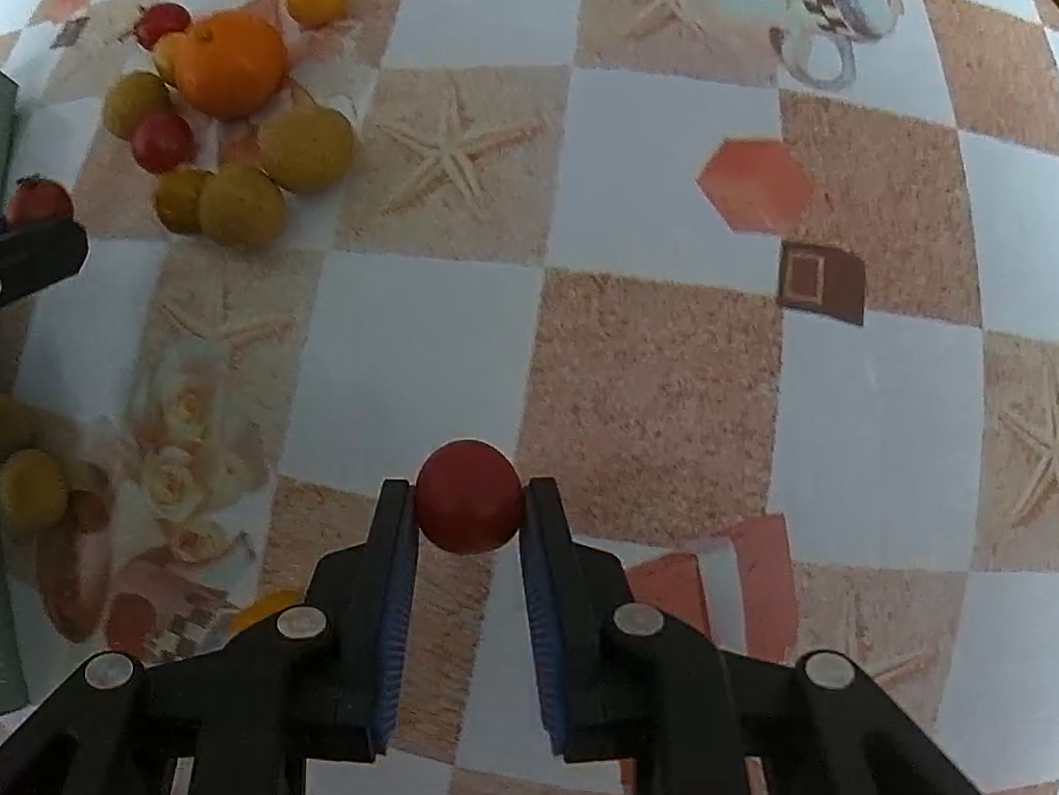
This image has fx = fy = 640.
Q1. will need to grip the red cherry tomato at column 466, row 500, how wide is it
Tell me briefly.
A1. 0.8 inches

